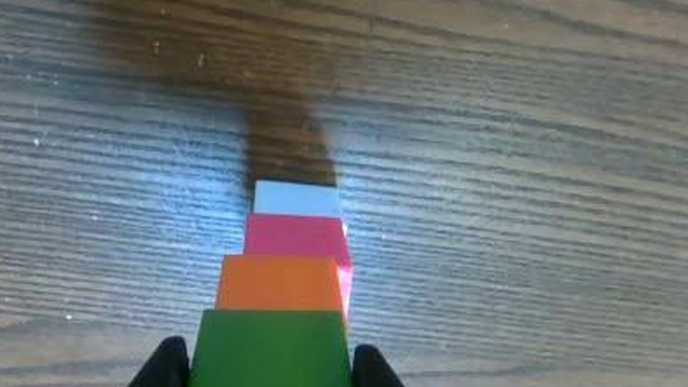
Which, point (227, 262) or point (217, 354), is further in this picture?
point (227, 262)

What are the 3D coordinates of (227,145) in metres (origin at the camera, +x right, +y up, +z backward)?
(-0.036, 0.015, -0.171)

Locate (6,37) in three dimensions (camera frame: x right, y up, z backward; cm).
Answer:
(-9.5, 4.4, -14.9)

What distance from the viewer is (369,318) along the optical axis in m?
0.202

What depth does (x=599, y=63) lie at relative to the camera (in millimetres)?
176

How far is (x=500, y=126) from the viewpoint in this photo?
0.590ft

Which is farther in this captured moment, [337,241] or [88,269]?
[88,269]

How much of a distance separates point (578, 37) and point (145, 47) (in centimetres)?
12.3

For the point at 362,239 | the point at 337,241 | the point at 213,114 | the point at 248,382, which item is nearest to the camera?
the point at 248,382

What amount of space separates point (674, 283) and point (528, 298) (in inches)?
1.97

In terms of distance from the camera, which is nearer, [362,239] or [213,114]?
[213,114]

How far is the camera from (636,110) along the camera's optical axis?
0.602ft

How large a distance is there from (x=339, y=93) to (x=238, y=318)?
90 millimetres

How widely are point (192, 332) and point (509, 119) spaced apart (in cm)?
12.5

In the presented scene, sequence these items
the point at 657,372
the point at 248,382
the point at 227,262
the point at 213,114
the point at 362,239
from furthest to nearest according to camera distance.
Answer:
the point at 657,372 > the point at 362,239 > the point at 213,114 > the point at 227,262 > the point at 248,382

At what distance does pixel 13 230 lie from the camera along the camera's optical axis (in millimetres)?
172

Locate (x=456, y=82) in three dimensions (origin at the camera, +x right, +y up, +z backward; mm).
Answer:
(32, 32, -172)

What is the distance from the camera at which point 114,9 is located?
5.96 inches

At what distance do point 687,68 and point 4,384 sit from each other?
9.81 inches

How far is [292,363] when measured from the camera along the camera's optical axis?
8.7 cm

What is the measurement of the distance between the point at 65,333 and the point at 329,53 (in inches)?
5.21

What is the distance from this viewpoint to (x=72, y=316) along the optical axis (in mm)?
188

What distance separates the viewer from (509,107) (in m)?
0.178
